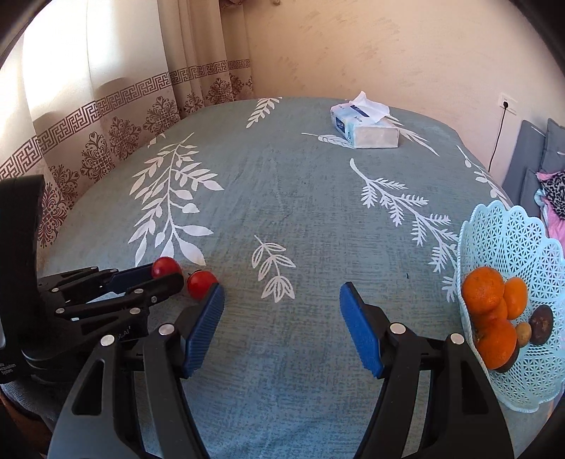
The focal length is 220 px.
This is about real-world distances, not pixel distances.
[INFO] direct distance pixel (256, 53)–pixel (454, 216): 116 centimetres
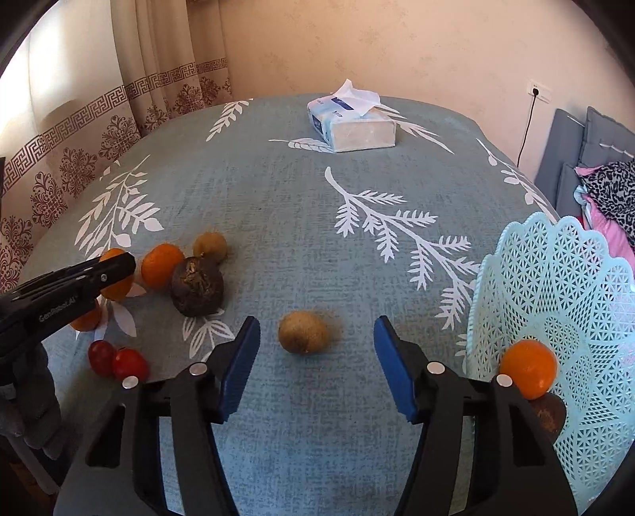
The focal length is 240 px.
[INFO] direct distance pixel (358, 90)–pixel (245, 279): 30 centimetres
